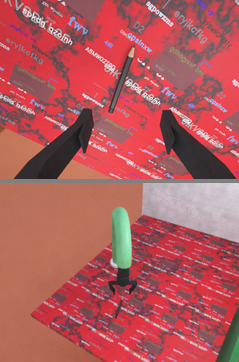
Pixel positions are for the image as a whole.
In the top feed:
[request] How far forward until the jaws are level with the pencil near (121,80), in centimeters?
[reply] about 8.7 centimeters
